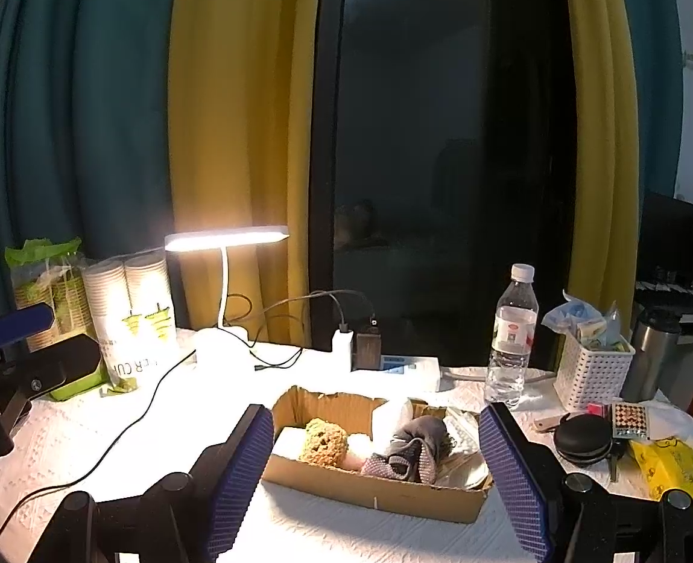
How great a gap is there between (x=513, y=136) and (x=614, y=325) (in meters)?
0.667

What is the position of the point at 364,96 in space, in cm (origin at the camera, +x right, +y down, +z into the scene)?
(3.8, -47.0, 86.4)

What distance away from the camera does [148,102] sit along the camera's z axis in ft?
2.047

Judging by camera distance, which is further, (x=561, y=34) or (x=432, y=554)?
(x=561, y=34)

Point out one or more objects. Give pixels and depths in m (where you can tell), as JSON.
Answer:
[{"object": "lit desk lamp", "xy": [225, 243], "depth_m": 0.448}, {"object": "water bottle", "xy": [512, 337]}, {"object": "shallow cardboard box", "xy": [382, 492], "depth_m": 0.330}, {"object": "small brown plush bear", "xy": [324, 441], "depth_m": 0.382}]

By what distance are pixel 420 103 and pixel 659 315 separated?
75.1 cm

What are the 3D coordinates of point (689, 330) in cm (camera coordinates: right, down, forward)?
(140.0, 17.0, 102.9)

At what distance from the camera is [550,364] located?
1.045 m

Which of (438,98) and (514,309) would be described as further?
(438,98)

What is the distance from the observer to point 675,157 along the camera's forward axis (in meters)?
1.056

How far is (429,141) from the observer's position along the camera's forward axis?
915mm

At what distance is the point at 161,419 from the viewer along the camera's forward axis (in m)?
0.478

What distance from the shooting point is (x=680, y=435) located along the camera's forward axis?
1.075 ft

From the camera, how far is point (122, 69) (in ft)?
1.880

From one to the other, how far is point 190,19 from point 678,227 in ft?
6.118

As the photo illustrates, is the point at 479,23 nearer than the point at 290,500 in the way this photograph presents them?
No

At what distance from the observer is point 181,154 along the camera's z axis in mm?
648

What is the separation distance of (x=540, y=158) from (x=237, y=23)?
86.4 cm
